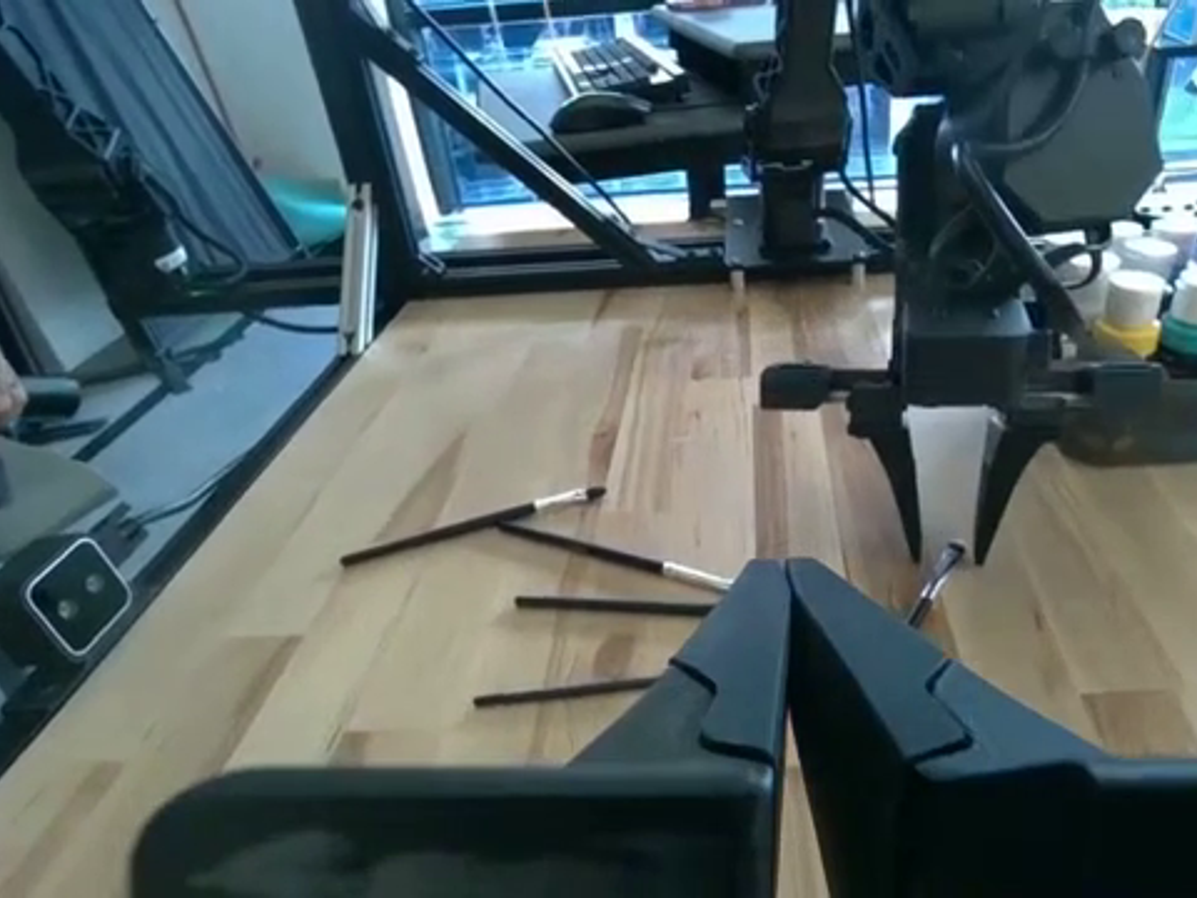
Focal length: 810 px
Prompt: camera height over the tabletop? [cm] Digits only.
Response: 27.9

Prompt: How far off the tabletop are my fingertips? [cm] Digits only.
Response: 20.2

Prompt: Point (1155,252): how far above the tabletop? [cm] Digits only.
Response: 10.4

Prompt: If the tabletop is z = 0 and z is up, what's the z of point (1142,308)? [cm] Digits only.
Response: 9.1

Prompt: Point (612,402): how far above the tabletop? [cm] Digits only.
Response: 0.0

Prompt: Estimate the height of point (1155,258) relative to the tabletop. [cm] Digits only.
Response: 10.3

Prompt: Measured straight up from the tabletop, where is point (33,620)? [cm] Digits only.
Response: 3.9

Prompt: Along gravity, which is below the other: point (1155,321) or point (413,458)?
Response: point (413,458)

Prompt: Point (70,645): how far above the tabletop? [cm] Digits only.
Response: 1.9

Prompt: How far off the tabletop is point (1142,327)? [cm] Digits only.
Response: 8.1

